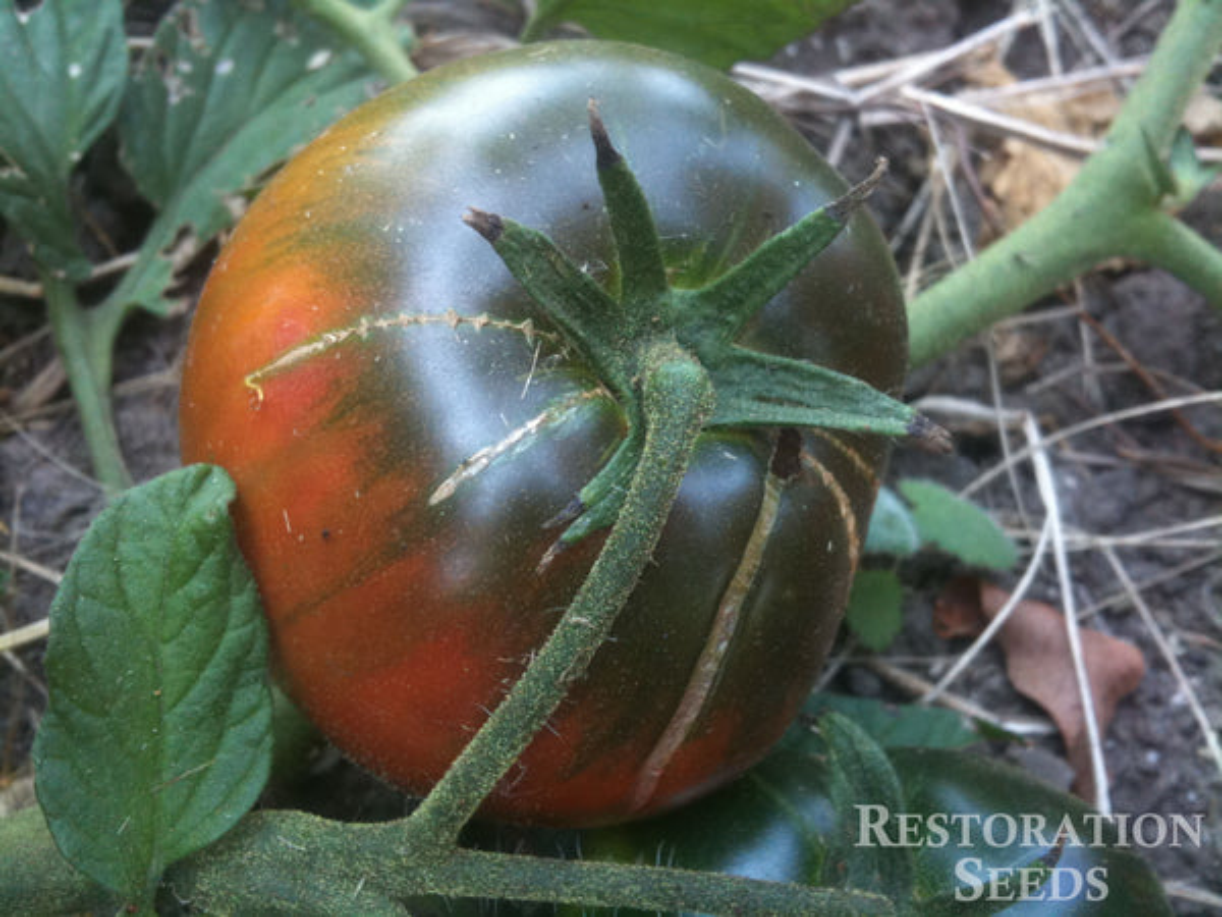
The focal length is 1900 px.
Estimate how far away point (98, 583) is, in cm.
21.0
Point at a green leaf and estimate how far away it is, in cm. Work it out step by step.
Position in the image: (153, 685)
Edges: (129, 897), (182, 469)
Span in pixels = √((182 − 129)² + (897 − 469)²) = 431 px
True span ≈ 4.8 cm
Distance = focal length × true span / span in pixels = 1900 × 4.8 / 431 = 21.2 cm
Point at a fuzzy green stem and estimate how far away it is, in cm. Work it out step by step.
Position in the image: (587, 608)
Edges: (440, 852), (705, 375)
Span in pixels = √((705 − 440)² + (852 − 375)²) = 546 px
True span ≈ 5.3 cm
Distance = focal length × true span / span in pixels = 1900 × 5.3 / 546 = 18.4 cm
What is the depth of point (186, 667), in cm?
21.1
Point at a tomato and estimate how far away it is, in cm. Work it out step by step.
Position in the image: (524, 422)
Edges: (475, 62), (579, 820)
Span in pixels = √((579 − 475)² + (820 − 62)²) = 765 px
True span ≈ 8.2 cm
Distance = focal length × true span / span in pixels = 1900 × 8.2 / 765 = 20.4 cm
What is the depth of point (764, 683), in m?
0.21
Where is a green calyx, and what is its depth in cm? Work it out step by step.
Position in the image: (689, 327)
Edges: (465, 221), (946, 437)
Span in pixels = √((946 − 465)² + (437 − 221)²) = 527 px
True span ≈ 5.3 cm
Distance = focal length × true span / span in pixels = 1900 × 5.3 / 527 = 19.1 cm
